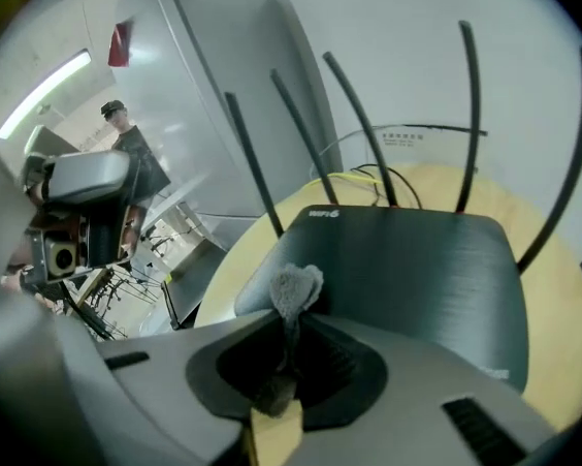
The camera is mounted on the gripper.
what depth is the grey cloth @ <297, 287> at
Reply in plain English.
Roughly 10.4 cm.

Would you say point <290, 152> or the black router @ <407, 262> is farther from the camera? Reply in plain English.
Point <290, 152> is the farther one.

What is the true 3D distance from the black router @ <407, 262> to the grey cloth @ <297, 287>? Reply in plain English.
Straight line: 9.6 cm.

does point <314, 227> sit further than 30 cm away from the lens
No.

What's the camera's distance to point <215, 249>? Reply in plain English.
Looks like 78.6 cm.

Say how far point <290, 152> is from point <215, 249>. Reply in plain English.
About 61.5 cm apart.

